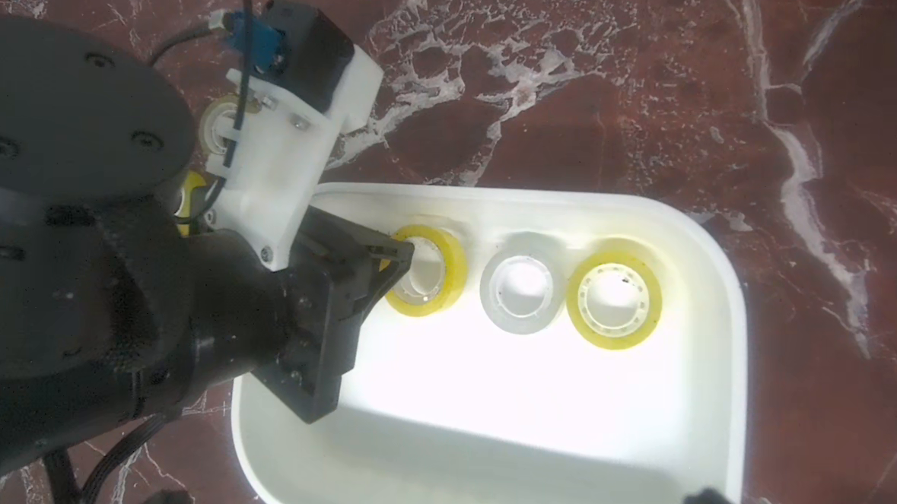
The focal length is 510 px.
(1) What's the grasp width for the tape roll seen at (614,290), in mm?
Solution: My estimate is 49 mm.
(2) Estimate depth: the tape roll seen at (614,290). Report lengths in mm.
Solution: 283 mm or so.
